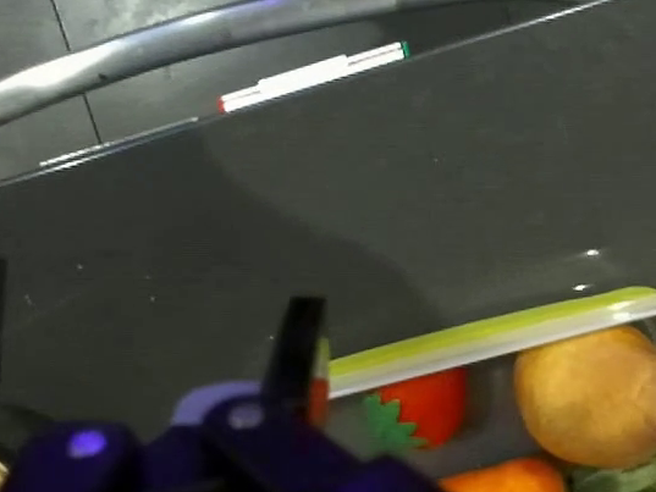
If you measured from the camera, would the pear at pixel (596, 397) or the spot at pixel (496, 243) be closer?
=> the pear at pixel (596, 397)
Distance of the spot at pixel (60, 346) from the lens? (Unit: centimetres)
=> 44.0 centimeters
I'd like to know the distance between the pear at pixel (596, 397) and the spot at pixel (496, 243). (Unit: centimetres)
=> 10.0 centimeters
Who's farther from the camera here, the spot at pixel (535, 150) or the spot at pixel (53, 28)?
=> the spot at pixel (53, 28)
Is the spot at pixel (375, 364) further back in the scene than the spot at pixel (637, 409)?
=> yes
Judging from the image, how far is the spot at pixel (53, 28) from the spot at pixel (535, 150)? (Unit: centimetres)
=> 108.2 centimeters
Please tell me the depth of the spot at pixel (560, 355) as seen from the camera. (Unit: centimetres)
=> 35.2 centimeters
